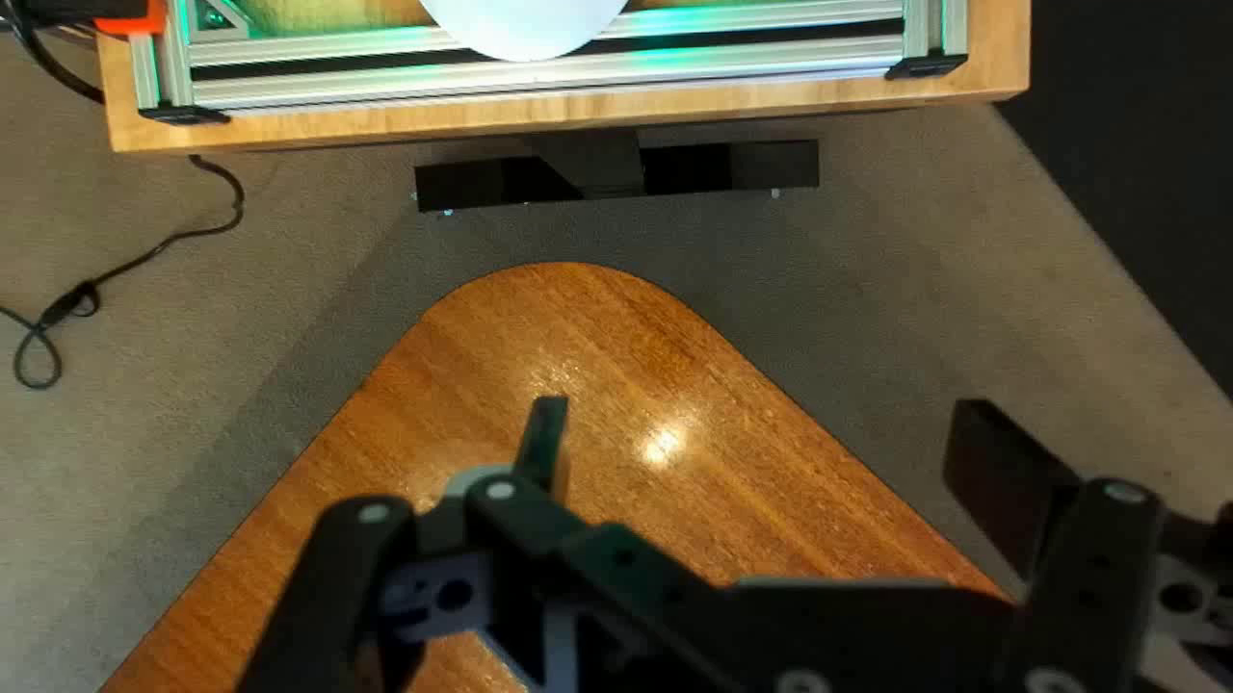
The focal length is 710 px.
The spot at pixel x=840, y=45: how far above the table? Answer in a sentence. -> Relative to the table, the height of the spot at pixel x=840, y=45 is 0.038 m.
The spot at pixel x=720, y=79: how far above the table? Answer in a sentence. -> Measured up from the table, the spot at pixel x=720, y=79 is at 0.021 m.
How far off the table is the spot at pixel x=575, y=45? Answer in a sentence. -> Relative to the table, the height of the spot at pixel x=575, y=45 is 0.035 m.
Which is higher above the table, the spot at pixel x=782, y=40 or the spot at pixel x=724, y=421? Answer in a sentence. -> Of the spot at pixel x=782, y=40 and the spot at pixel x=724, y=421, the spot at pixel x=782, y=40 is higher.
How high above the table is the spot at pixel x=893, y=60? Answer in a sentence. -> Relative to the table, the height of the spot at pixel x=893, y=60 is 0.040 m.
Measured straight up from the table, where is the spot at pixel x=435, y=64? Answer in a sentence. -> The spot at pixel x=435, y=64 is 0.021 m above the table.
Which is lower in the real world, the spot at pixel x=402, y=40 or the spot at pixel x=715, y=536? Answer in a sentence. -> The one that's lower is the spot at pixel x=715, y=536.
